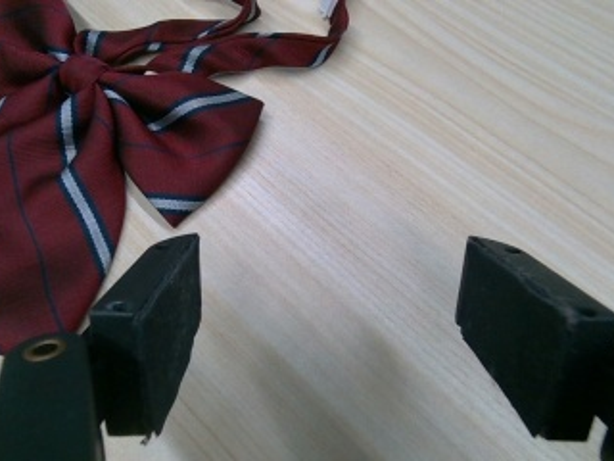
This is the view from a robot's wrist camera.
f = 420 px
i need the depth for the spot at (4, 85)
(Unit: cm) It's roughly 14.6 centimeters from the lens.
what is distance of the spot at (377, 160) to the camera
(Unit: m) 0.159 meters or so.
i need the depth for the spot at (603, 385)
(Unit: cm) Approximately 6.7 centimeters.
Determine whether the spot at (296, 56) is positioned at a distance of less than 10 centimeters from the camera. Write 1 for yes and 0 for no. 0
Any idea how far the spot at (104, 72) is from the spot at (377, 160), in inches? Looks like 4.1 inches.
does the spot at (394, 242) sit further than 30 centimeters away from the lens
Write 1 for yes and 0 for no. 0
